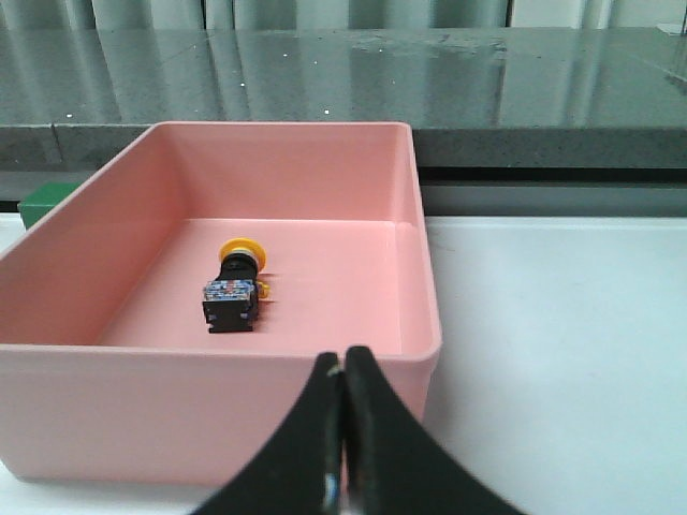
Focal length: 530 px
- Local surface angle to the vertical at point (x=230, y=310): 2 deg
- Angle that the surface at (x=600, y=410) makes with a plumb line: 90 deg
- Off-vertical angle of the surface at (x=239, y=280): 85 deg
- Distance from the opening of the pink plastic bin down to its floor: 9.7 cm
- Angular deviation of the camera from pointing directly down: 58 deg
